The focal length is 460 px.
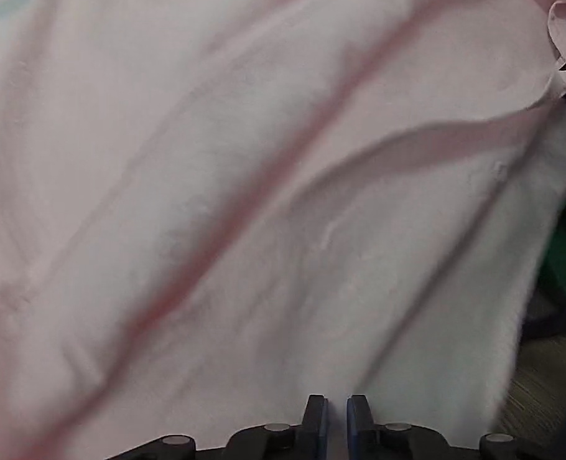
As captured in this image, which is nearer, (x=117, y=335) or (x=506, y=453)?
(x=506, y=453)

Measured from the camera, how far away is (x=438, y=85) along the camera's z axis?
17.1 cm

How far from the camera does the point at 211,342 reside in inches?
5.29

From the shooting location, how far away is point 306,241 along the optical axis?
0.469ft

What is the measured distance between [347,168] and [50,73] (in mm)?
152

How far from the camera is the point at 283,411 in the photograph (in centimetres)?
13.0

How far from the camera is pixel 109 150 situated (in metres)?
0.17

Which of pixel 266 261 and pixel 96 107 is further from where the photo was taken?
pixel 96 107

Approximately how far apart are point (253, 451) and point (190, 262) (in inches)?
2.96

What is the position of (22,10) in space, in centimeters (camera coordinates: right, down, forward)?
(-15.4, -13.1, 21.6)

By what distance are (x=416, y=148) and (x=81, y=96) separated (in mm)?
144

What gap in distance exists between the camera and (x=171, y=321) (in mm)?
137

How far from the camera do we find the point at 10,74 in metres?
0.19

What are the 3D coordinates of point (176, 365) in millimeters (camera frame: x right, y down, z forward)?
(-33, 40, 132)

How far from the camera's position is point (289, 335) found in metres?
0.14

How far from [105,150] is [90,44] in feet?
0.23

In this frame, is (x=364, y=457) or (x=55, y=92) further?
(x=55, y=92)

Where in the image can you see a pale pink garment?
[212,162]
